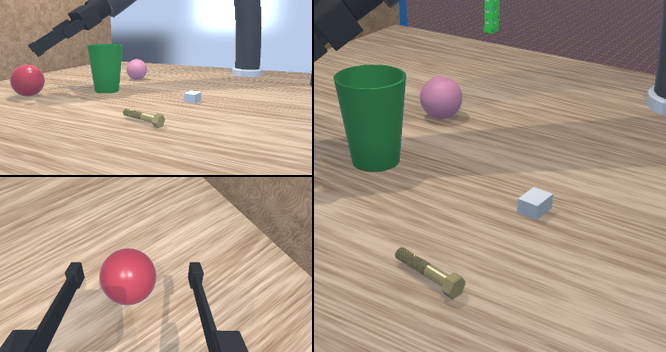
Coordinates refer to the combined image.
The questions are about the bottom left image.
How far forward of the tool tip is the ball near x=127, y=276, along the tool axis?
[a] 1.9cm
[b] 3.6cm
[a] 1.9cm
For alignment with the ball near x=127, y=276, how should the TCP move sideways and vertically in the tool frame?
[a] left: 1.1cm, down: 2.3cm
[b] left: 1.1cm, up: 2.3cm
[a] left: 1.1cm, down: 2.3cm
